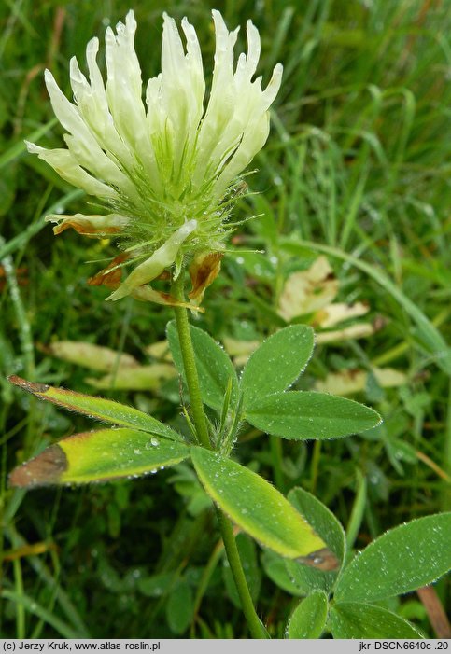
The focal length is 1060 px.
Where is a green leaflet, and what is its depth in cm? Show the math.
Pixel: (99, 458)
Edges: (11, 473), (185, 445)
Apparent span = sqrt((185 - 11)^2 + (473 - 445)^2) = 176 px
Real span ≈ 2.3 cm
Distance = focal length * real span / apparent span = 1060 * 2.3 / 176 = 13.9 cm
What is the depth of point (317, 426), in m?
0.165
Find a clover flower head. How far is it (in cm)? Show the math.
Pixel: (162, 150)
Edges: (131, 293), (184, 19)
Apparent span = sqrt((184 - 131)^2 + (293 - 19)^2) = 279 px
Real span ≈ 4.2 cm
Distance = focal length * real span / apparent span = 1060 * 4.2 / 279 = 16.0 cm
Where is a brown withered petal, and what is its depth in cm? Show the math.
Pixel: (90, 224)
Edges: (46, 220), (126, 225)
Apparent span = sqrt((126 - 46)^2 + (225 - 220)^2) = 80 px
Real span ≈ 1.2 cm
Distance = focal length * real span / apparent span = 1060 * 1.2 / 80 = 15.9 cm
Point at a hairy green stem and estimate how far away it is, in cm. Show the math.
Pixel: (205, 443)
Edges: (175, 284), (253, 636)
Apparent span = sqrt((253 - 175)^2 + (636 - 284)^2) = 361 px
Real span ≈ 5.4 cm
Distance = focal length * real span / apparent span = 1060 * 5.4 / 361 = 15.9 cm
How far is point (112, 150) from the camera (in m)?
0.157
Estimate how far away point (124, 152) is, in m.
0.157
